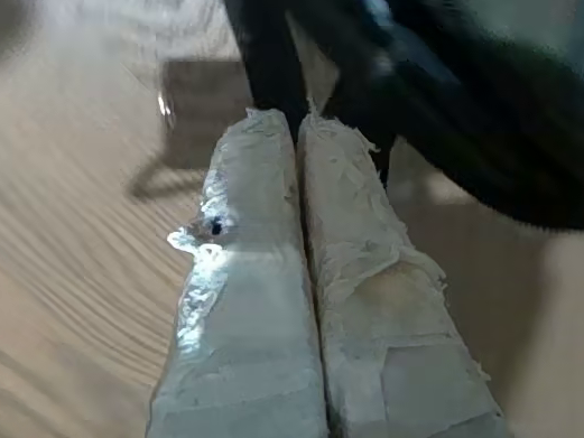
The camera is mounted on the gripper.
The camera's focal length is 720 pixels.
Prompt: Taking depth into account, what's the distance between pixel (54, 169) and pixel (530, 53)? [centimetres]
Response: 25.9 centimetres

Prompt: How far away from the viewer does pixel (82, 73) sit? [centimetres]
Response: 34.3 centimetres

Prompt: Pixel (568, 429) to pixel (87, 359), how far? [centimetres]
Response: 29.7 centimetres

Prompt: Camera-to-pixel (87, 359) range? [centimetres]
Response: 42.0 centimetres

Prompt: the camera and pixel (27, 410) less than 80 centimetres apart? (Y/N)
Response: Y

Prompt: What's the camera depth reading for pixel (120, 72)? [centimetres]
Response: 34.4 centimetres

